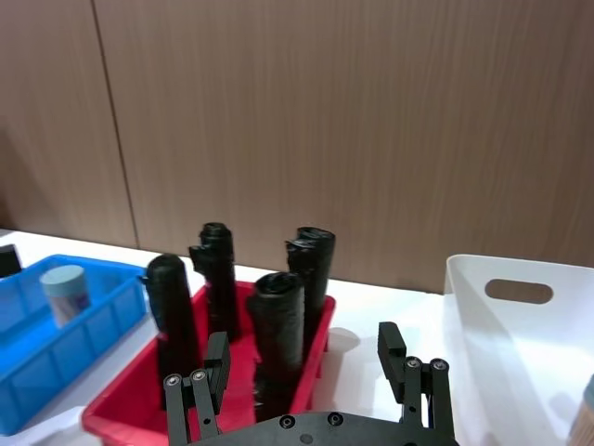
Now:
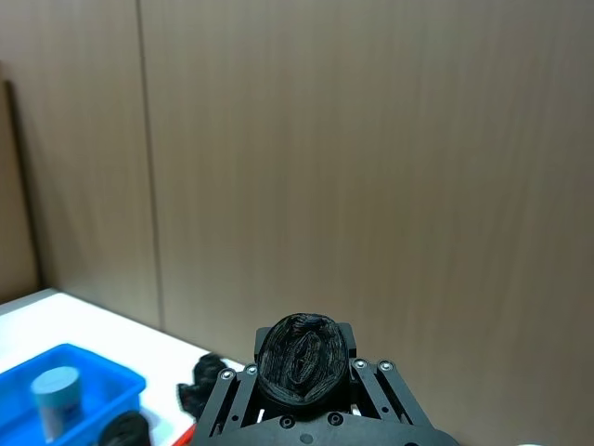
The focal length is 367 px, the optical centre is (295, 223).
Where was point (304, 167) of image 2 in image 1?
[268, 69]
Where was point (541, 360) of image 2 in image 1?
[464, 206]
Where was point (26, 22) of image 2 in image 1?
out of view
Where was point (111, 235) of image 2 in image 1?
[72, 162]
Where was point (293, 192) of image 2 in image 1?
[259, 94]
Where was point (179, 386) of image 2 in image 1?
[189, 248]
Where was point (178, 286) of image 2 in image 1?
[151, 201]
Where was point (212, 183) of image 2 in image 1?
[177, 94]
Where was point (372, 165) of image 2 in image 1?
[328, 61]
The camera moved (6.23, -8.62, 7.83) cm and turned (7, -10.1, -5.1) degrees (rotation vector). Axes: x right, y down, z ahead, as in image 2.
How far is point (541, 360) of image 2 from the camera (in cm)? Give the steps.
Same point in image 1: (464, 206)
Lens distortion: small
Without the rotation = (464, 206) rotated by (-7, 10.1, 5.1) degrees = (550, 271)
Disparity in y = 271 - 360 = -89 px
Pixels from centre = 271 - 223 = 48 px
Depth = (focal length · move down - pixels from centre · move ahead) / disparity = (367 · (-8.62) - 48 · 7.83) / (-89) = (-3163.54 - 375.84) / (-89) = -3539.38 / (-89) = 39.8 cm
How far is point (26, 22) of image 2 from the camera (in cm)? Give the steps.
Same point in image 1: out of view, so can't triangulate
Depth by eye ≈ 69.3 cm
